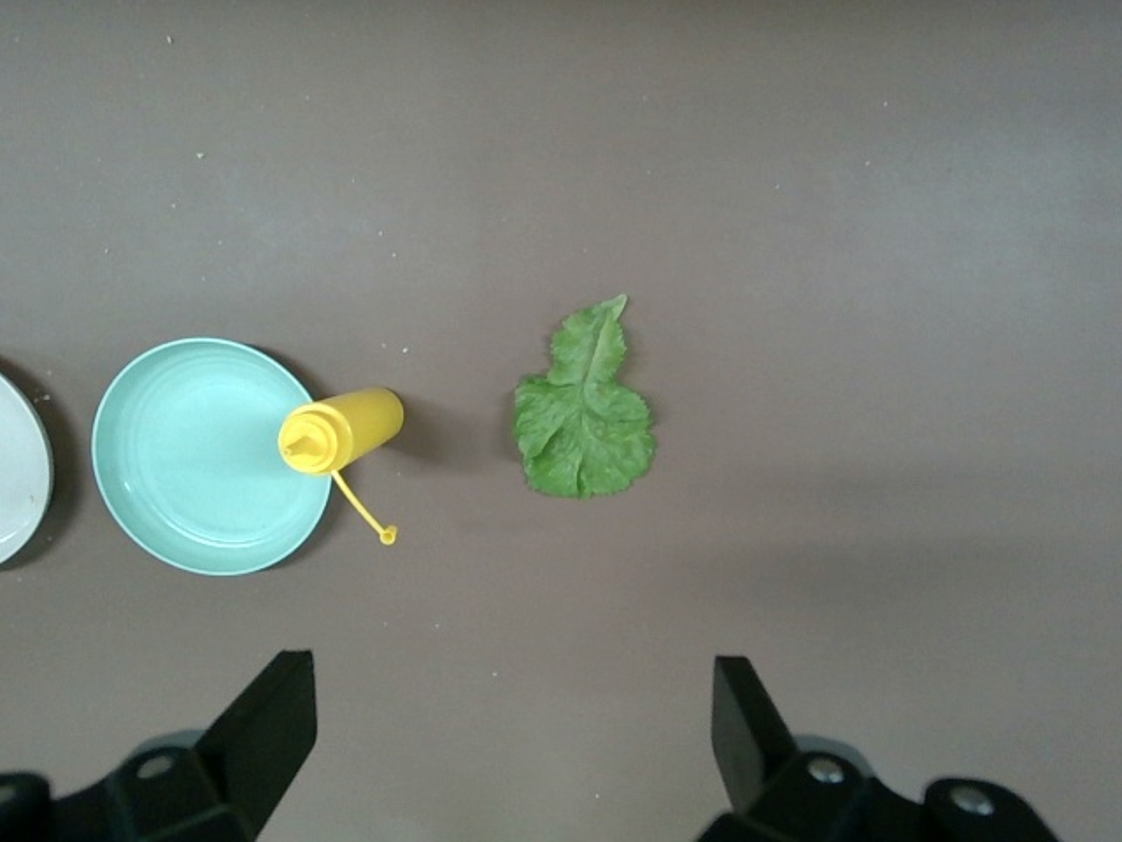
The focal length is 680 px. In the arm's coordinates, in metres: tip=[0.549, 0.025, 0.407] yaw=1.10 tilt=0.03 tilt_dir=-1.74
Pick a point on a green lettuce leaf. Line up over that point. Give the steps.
Green lettuce leaf: pixel (586, 413)
Where the gripper would land: (559, 437)
Offset right in the picture ≈ 0.022 m
Offset up in the picture ≈ 0.019 m
Picture right, in the arm's axes = (cos(yaw), sin(yaw)) = (cos(1.10), sin(1.10)) = (0.454, 0.891)
Picture up, in the arm's axes = (-sin(yaw), cos(yaw)) = (-0.891, 0.454)
Move = offset right · picture right + offset up · picture up = 0.022 · (0.454, 0.891) + 0.019 · (-0.891, 0.454) = (-0.007, 0.028) m
Goal = tip + move = (0.549, 0.025) + (-0.007, 0.028) = (0.542, 0.053) m
Distance to move = √((-0.007)² + 0.028²) = 0.029 m
Lined up before the move (within 0.02 m)? 0.029 ≥ 0.02, so no
